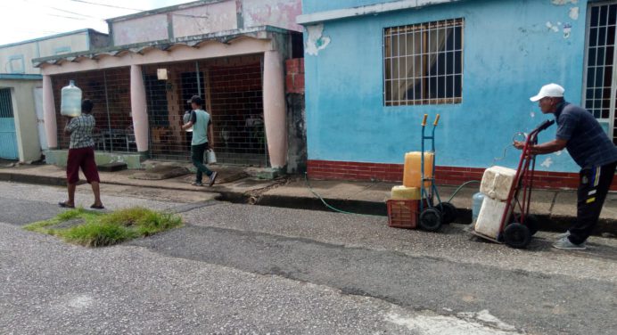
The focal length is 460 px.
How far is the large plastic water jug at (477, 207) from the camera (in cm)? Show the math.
Edge pixels: (480, 192), (472, 223)
True size ≈ 39.0 cm
Apparent size = √((480 - 472)² + (223 - 192)²) = 32 px
Distance = focal length × true size / apparent size = 460 × 39.0 / 32 = 560.6 cm
